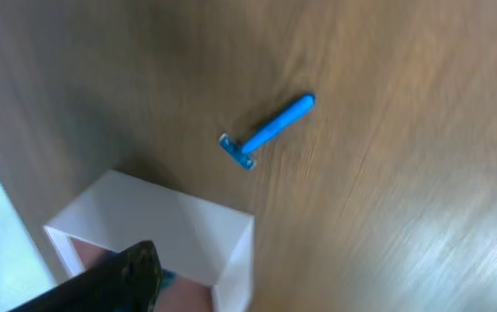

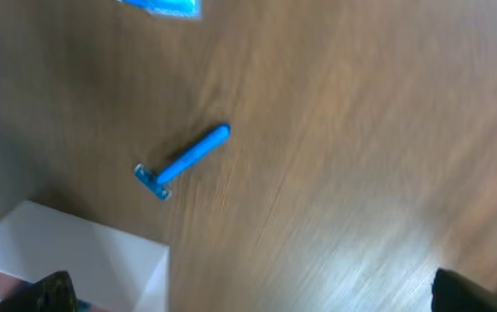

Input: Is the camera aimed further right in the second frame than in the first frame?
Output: yes
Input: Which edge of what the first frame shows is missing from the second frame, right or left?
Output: left
